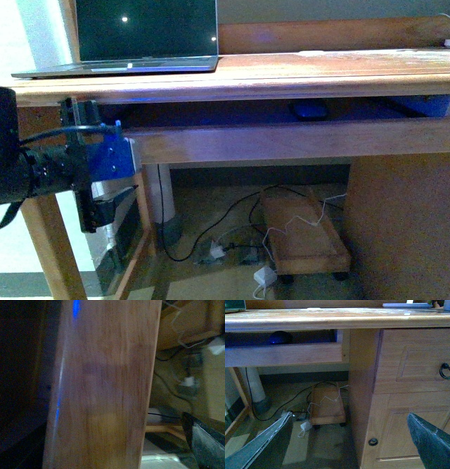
side shift to align with the dark handle at 444,370 ... Right by 31.1 centimeters
forward gap from the fingertips along the tool axis to the dark handle at 444,370 ... 30.9 centimeters
